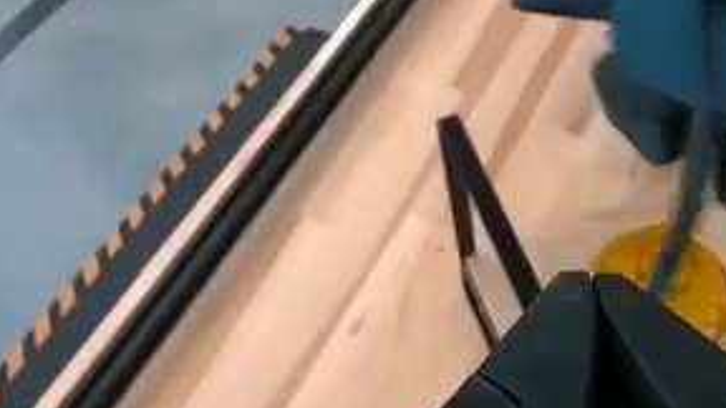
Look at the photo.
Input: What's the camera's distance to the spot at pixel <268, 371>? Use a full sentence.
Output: The spot at pixel <268, 371> appears at a camera distance of 53.2 centimeters.
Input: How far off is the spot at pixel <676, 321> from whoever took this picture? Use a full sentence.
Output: Along the camera's viewing axis, the spot at pixel <676, 321> is 8.3 centimeters out.
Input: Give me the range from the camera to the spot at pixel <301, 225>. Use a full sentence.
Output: Looking through the camera, the spot at pixel <301, 225> is about 58.9 centimeters away.
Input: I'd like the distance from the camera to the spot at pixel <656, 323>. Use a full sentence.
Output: The z-distance from the camera to the spot at pixel <656, 323> is 8.4 centimeters.
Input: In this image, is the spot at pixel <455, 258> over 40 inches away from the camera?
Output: no
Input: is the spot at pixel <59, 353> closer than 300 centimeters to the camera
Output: yes
